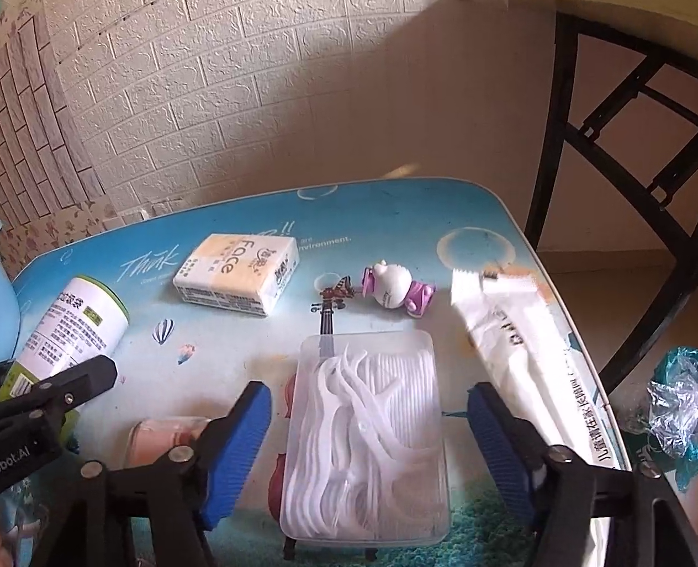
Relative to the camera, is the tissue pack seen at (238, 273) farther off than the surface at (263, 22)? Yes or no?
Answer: No
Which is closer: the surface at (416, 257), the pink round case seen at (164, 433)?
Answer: pink round case seen at (164, 433)
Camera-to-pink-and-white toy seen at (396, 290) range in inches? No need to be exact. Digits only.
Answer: 6
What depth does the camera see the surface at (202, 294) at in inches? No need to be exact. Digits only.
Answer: 7
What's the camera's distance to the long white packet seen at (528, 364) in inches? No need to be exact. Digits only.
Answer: 4
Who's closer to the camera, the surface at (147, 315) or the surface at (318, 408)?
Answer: surface at (318, 408)
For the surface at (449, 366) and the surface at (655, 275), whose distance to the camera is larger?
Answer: surface at (655, 275)
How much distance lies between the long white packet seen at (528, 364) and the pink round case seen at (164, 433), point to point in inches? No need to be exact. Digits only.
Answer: 6
